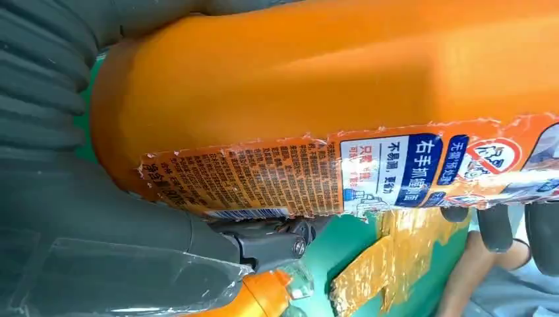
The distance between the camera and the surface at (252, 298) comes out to 24.3 centimeters.
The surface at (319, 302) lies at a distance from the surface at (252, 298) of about 20.6 centimeters.
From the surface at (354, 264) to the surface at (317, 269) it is 7.3 centimeters.
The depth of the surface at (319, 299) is 40.9 centimeters.
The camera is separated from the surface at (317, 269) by 37.7 centimeters.
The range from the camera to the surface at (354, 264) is 41.7 centimeters.
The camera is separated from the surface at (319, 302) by 41.2 centimeters.
